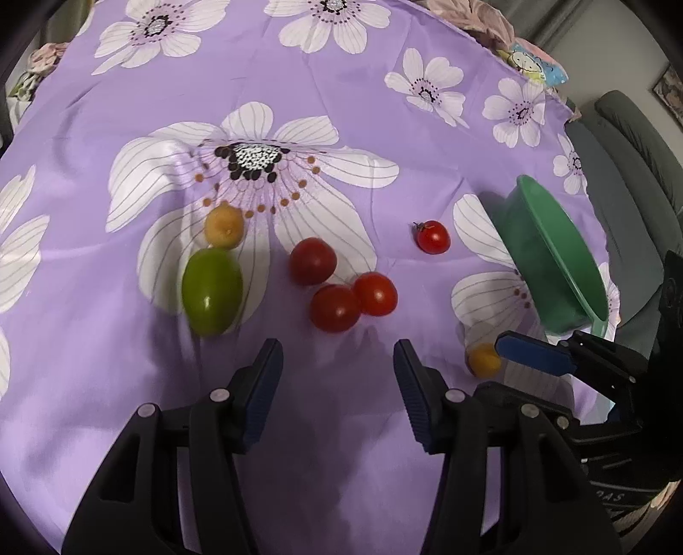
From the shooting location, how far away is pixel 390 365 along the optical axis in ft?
0.514

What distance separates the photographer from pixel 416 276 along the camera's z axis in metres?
0.200

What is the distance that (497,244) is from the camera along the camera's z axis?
219 millimetres

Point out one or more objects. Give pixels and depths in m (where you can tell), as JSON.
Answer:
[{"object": "grey sofa", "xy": [632, 171]}, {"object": "small yellow fruit", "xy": [485, 361], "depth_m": 0.164}, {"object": "green fruit", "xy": [209, 290], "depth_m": 0.111}, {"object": "lone tomato", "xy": [433, 237], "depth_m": 0.204}, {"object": "cloth", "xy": [342, 448], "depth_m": 0.121}]

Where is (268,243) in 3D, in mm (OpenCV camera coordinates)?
(-49, -24, 167)

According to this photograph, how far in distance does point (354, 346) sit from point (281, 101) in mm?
277

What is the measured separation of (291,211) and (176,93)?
230 mm

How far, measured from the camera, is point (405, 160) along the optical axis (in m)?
0.261

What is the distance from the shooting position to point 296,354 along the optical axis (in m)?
0.139

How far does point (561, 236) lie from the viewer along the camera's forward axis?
11.31 inches

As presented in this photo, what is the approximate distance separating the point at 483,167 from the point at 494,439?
0.443 m

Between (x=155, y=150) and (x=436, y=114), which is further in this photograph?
(x=436, y=114)

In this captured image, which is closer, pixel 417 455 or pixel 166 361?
pixel 166 361

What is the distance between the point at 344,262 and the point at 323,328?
5.6 cm

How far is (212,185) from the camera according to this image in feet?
0.491

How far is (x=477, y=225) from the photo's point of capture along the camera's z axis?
0.228m

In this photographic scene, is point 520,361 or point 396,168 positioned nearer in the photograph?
point 520,361

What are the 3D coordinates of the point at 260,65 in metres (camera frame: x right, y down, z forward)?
(-0.123, -0.320, 0.280)
